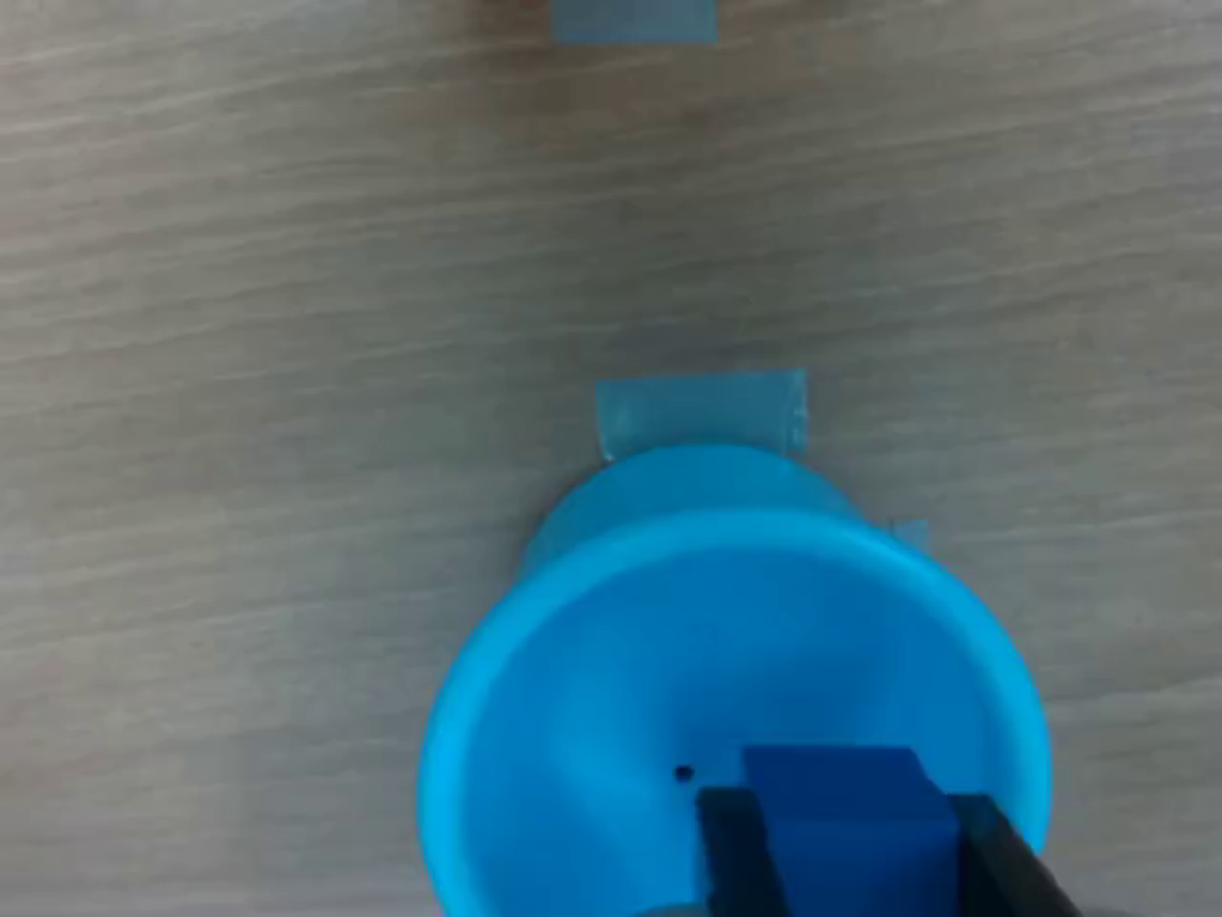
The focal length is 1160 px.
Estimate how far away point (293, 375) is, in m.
0.244
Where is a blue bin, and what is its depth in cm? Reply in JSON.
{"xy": [707, 606], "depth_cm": 25.4}
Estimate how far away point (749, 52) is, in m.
0.226
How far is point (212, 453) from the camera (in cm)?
24.9
